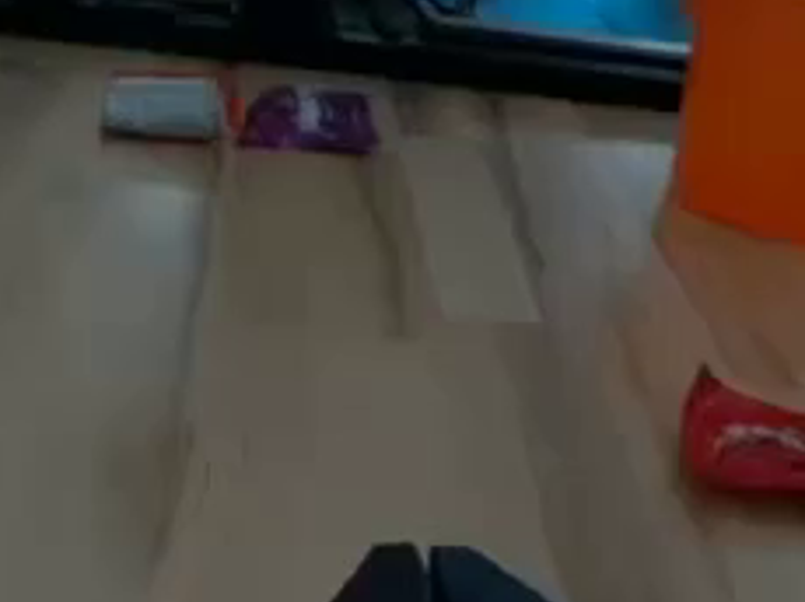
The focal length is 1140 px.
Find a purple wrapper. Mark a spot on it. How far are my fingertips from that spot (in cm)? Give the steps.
Where the fingertips would meet: pixel (434, 593), depth ≈ 10.9 cm
Purple wrapper: pixel (302, 117), depth ≈ 59.9 cm
Ahead = object depth − fingertip depth = 59.9 − 10.9 = 49.0 cm
Right of the fingertips ≈ -2.2 cm
Down from the fingertips ≈ -16.7 cm
Total distance = √(ahead² + right² + down²) = √(49.0² + (-2.2)² + (-16.7)²) = 51.8 cm
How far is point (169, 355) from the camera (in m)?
0.398
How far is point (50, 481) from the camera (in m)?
0.330
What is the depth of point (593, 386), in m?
0.415
